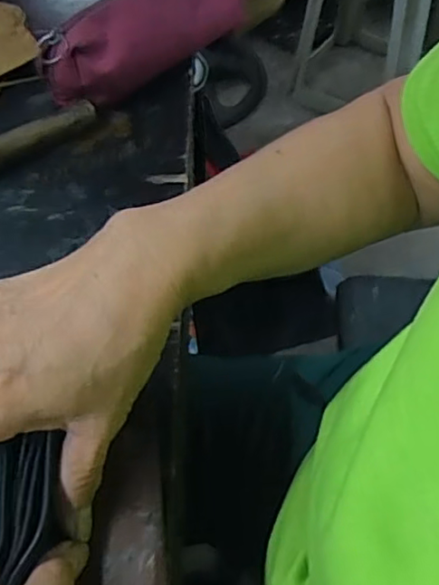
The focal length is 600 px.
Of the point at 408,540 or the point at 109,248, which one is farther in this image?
the point at 109,248

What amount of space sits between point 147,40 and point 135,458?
0.353 m

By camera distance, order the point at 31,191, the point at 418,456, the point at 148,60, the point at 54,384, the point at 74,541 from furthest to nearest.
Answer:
1. the point at 148,60
2. the point at 31,191
3. the point at 74,541
4. the point at 54,384
5. the point at 418,456

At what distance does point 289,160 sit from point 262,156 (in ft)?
0.052

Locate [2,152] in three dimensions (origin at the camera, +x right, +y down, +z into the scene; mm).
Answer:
(-162, -106, 456)

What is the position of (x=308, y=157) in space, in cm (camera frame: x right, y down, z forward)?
(5.0, -7.6, 32.9)

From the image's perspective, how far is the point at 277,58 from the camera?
175.3cm

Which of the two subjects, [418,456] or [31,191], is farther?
[31,191]

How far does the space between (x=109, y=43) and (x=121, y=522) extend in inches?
14.11

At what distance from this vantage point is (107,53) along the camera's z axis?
1.565 feet

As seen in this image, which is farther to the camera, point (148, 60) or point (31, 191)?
point (148, 60)

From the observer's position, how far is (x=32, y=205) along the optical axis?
44.7cm

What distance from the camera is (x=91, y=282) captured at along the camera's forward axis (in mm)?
268

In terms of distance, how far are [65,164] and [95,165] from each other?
23 mm

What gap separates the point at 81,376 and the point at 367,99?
0.231 metres

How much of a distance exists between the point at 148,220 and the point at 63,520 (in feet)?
0.467

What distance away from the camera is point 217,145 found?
0.726 metres

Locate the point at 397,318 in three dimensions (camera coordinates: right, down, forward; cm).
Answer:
(19.1, 2.6, 63.7)

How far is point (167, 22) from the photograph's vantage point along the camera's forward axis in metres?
0.518

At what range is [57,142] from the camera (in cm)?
47.5

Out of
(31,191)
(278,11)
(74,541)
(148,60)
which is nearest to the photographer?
(74,541)

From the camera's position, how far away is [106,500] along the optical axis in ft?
1.012

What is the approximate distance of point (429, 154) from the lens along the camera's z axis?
1.015 ft
